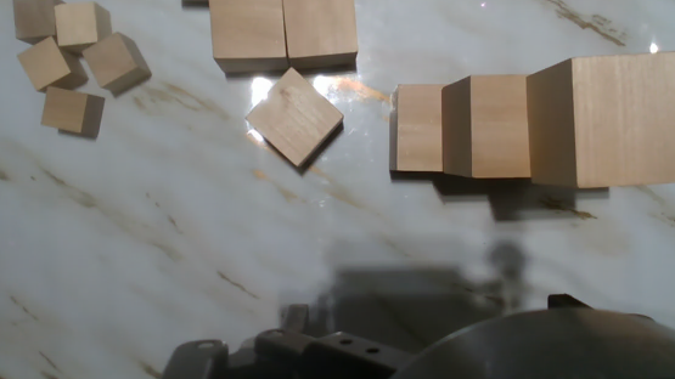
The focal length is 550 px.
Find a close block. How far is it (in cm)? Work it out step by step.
Location: (294, 119)
Opposite edges: (268, 93), (321, 142)
Apparent size = √((321 − 268)² + (142 − 93)²) = 72 px
True size ≈ 4.9 cm
Depth = focal length × true size / apparent size = 550 × 4.9 / 72 = 37.4 cm
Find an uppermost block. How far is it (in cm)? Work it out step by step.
Location: (614, 103)
Opposite edges: (612, 56), (619, 185)
Apparent size = √((619 − 612)² + (185 − 56)²) = 129 px
True size ≈ 5.9 cm
Depth = focal length × true size / apparent size = 550 × 5.9 / 129 = 25.2 cm
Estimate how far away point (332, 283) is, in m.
0.429
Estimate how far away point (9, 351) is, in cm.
43.2
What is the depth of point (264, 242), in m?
0.429
